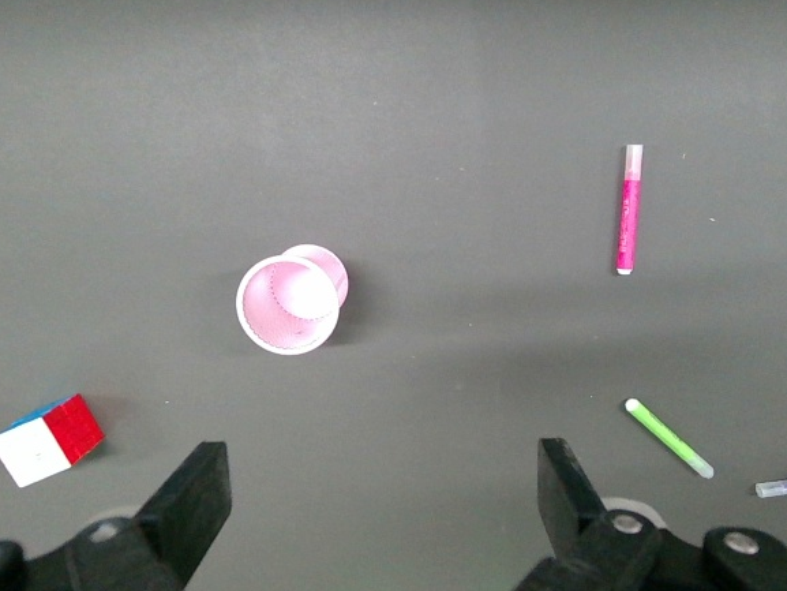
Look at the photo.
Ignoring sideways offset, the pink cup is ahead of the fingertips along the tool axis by 389mm.
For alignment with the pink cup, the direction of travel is left.
